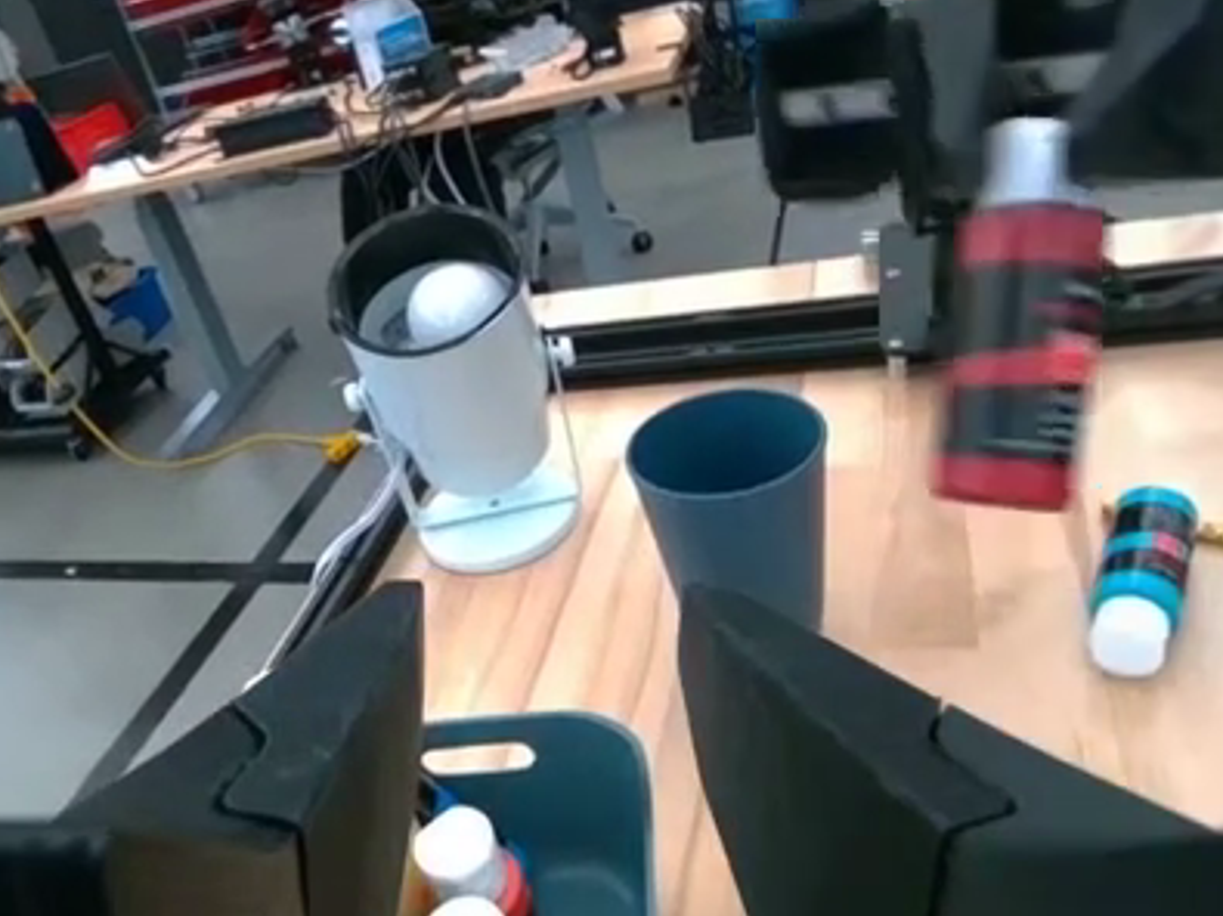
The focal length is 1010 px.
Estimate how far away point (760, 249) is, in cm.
282.1
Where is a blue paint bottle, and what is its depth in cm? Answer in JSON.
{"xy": [1150, 546], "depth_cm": 43.5}
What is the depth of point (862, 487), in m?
0.571
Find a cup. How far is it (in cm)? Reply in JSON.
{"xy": [722, 456], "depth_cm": 46.9}
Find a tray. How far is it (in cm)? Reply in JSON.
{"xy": [565, 806], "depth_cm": 39.6}
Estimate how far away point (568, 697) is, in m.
0.501
